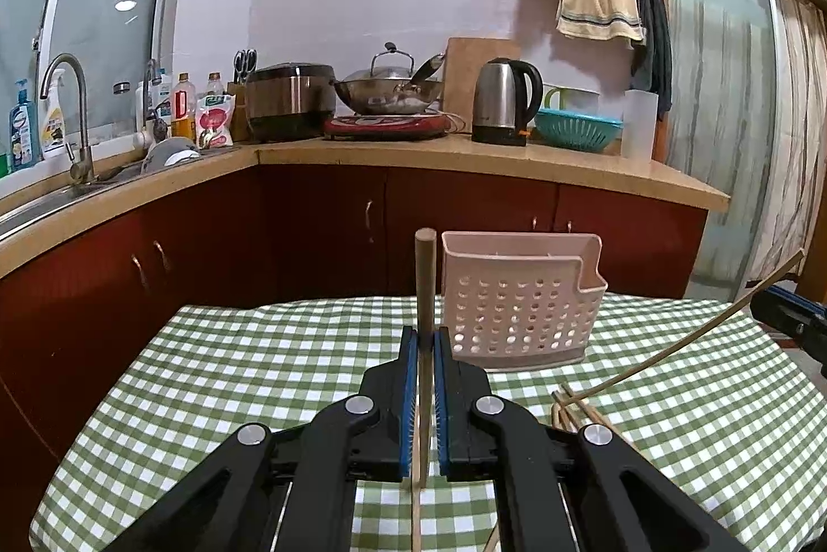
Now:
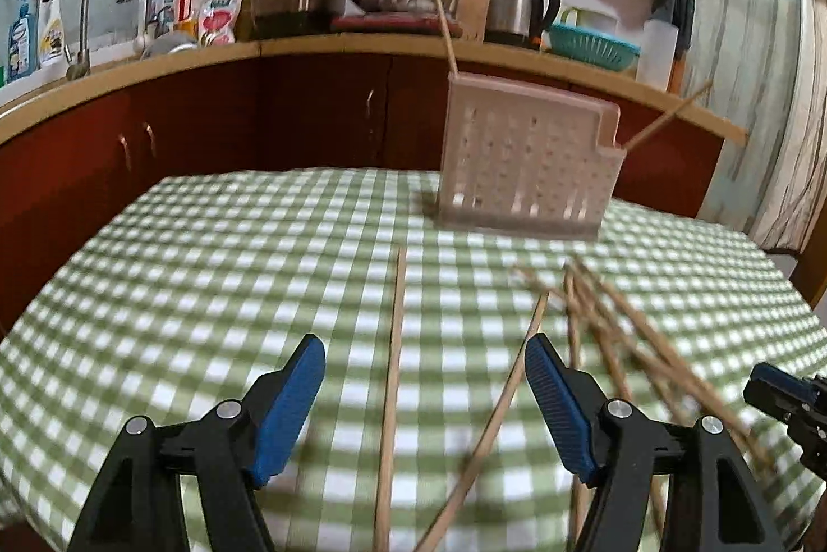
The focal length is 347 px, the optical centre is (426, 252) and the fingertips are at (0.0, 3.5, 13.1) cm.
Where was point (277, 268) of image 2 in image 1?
[308, 420]
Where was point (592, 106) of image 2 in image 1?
[573, 257]
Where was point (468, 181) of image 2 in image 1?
[466, 334]
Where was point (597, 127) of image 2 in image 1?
[579, 273]
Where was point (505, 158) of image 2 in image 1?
[498, 312]
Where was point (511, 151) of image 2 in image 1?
[503, 306]
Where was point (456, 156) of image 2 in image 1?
[455, 315]
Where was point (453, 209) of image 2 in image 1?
[454, 353]
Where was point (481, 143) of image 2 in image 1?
[476, 302]
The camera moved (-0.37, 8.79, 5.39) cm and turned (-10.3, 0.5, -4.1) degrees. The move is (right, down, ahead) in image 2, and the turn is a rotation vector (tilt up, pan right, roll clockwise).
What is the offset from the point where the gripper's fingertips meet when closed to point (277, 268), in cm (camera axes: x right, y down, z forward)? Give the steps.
Same point in image 1: (308, 420)
Lens distortion: too large to triangulate
Depth ≈ 26.6 cm
Right of the camera ≈ -12.2 cm
Down from the camera ≈ 1.3 cm
From the fingertips = (right, down, depth) − fingertips = (-12.2, 1.3, 26.6) − (0.0, 3.5, 13.1) = (-12.2, -2.2, 13.5) cm
Would the fingertips close on that exact spot? no
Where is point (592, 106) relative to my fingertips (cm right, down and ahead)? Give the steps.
Same point in image 1: (573, 257)
Lens distortion: too large to triangulate
Depth ≈ 26.2 cm
Right of the camera ≈ 14.7 cm
Down from the camera ≈ -12.9 cm
From the fingertips = (right, down, depth) − fingertips = (14.7, -12.9, 26.2) − (0.0, 3.5, 13.1) = (14.7, -16.4, 13.1) cm
Would the fingertips close on that exact spot? no
